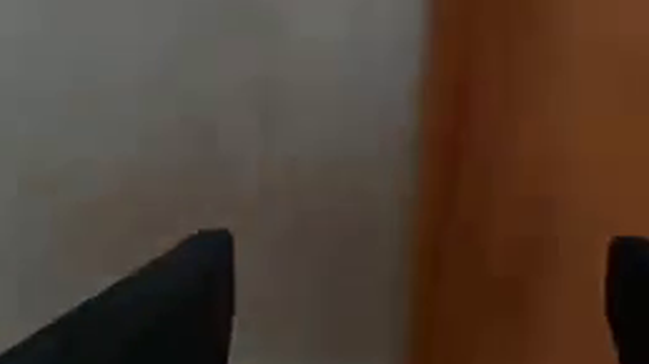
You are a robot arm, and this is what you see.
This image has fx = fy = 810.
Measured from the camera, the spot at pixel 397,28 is 137 millimetres away.
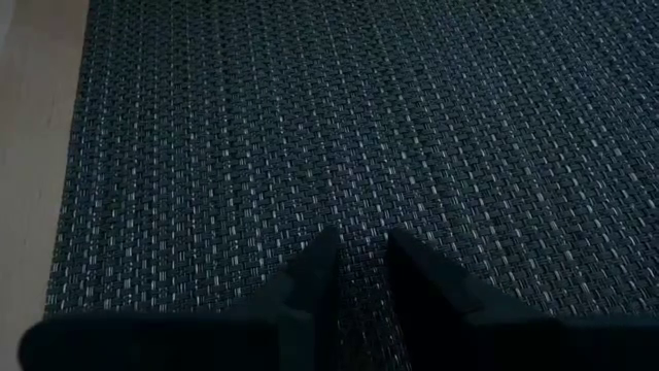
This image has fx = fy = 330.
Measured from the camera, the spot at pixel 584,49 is 152 millimetres away.
